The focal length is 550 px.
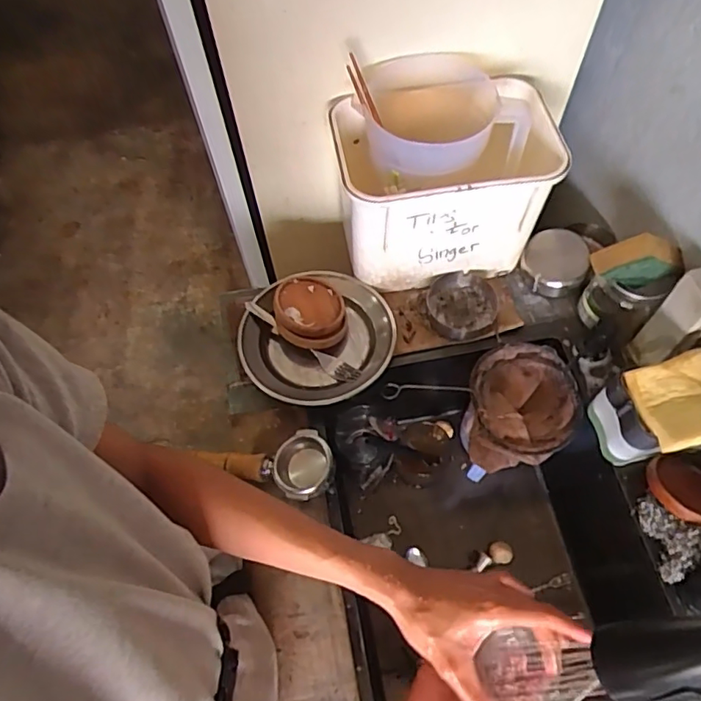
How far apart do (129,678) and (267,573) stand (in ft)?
1.08

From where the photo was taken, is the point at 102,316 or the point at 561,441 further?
the point at 102,316

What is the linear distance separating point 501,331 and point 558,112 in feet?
1.10

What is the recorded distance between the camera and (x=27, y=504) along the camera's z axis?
287 millimetres

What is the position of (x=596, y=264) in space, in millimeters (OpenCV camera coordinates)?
(312, -109, 695)

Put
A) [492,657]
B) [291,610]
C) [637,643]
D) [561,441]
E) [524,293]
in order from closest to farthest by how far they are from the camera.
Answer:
[637,643] < [492,657] < [291,610] < [561,441] < [524,293]

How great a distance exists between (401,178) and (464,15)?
50.3 centimetres

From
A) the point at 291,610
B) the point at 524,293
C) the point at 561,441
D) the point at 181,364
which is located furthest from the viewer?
the point at 181,364

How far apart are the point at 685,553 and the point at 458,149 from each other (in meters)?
0.53

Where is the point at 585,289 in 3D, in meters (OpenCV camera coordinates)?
(0.334, -0.086, 0.778)

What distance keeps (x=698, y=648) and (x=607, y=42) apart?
2.433 feet

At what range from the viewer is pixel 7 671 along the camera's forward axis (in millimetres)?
258

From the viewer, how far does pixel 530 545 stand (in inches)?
45.09

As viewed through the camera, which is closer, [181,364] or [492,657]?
[492,657]

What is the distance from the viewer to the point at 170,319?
2.02 meters

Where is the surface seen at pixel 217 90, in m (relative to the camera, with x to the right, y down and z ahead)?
(-0.180, -0.351, 0.737)

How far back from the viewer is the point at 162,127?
250.9 centimetres

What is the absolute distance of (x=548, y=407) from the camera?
28.82 inches

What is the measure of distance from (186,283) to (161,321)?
0.17 metres

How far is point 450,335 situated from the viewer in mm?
765

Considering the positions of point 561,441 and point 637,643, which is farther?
point 561,441

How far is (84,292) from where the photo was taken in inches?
82.27

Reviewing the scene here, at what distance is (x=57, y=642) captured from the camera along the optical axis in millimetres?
286
